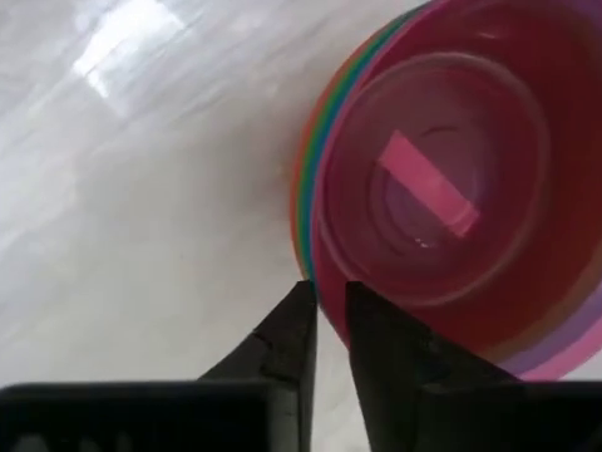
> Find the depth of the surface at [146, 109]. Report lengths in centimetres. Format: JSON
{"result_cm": 15}
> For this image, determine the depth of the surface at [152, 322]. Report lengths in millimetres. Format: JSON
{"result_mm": 173}
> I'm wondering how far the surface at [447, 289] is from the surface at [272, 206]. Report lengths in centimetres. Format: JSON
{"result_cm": 8}
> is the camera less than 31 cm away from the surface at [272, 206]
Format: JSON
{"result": true}
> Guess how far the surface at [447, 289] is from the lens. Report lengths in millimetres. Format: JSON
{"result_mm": 158}
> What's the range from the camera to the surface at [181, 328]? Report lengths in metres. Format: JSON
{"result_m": 0.18}
